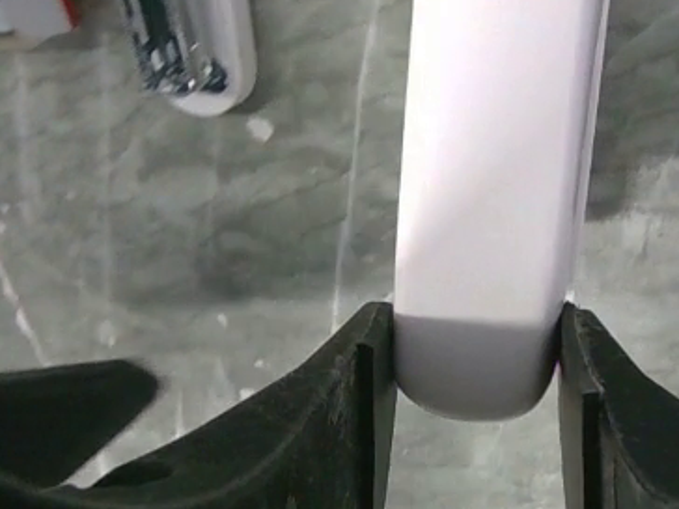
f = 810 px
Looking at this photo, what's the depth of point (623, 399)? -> 3.6 inches.
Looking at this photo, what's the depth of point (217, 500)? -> 2.5 inches.
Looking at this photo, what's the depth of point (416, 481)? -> 10.2 inches.
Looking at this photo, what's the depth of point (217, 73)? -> 8.1 inches.
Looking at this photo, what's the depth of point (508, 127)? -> 4.8 inches.
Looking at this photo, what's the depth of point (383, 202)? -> 8.4 inches.
